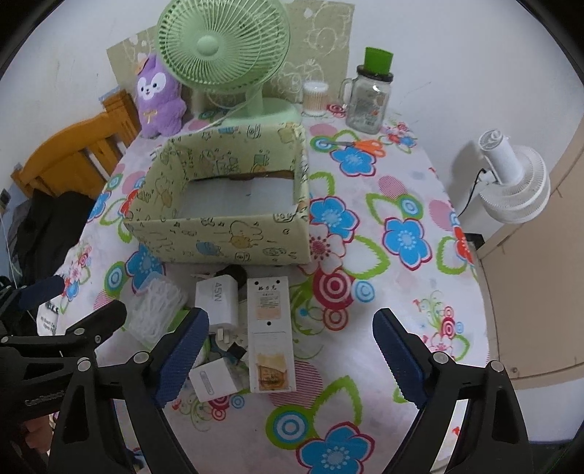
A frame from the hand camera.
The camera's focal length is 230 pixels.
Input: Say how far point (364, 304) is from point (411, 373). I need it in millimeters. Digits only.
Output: 183
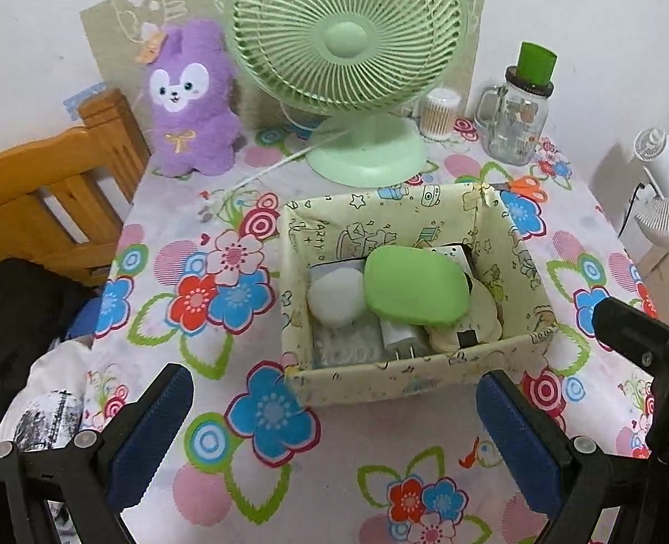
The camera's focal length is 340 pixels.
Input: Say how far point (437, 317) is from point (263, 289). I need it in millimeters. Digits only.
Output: 179
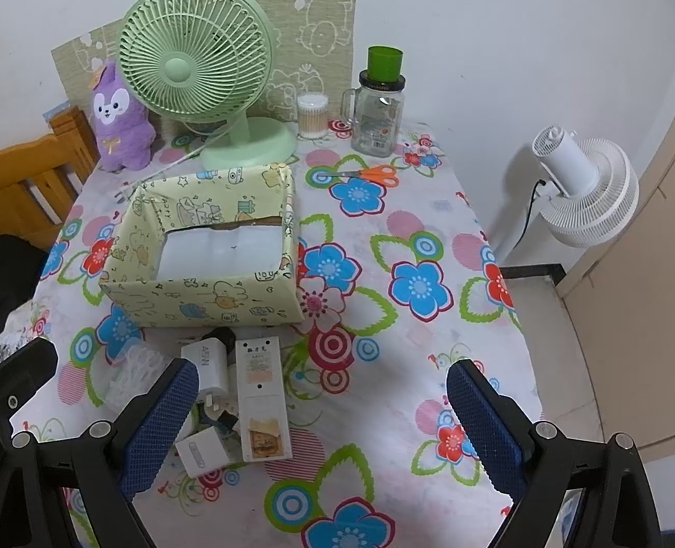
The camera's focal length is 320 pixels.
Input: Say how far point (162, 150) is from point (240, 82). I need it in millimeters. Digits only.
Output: 312
